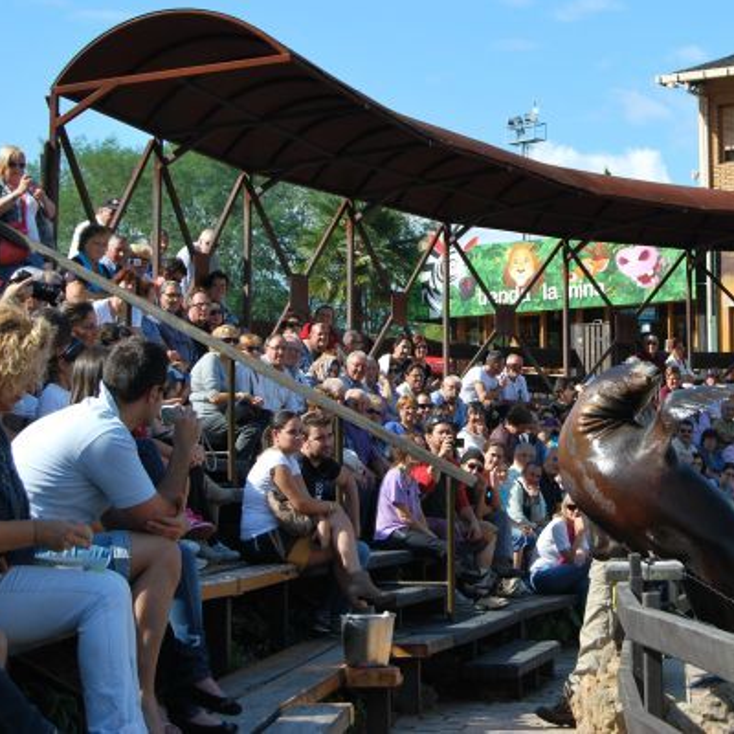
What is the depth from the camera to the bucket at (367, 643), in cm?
828.9
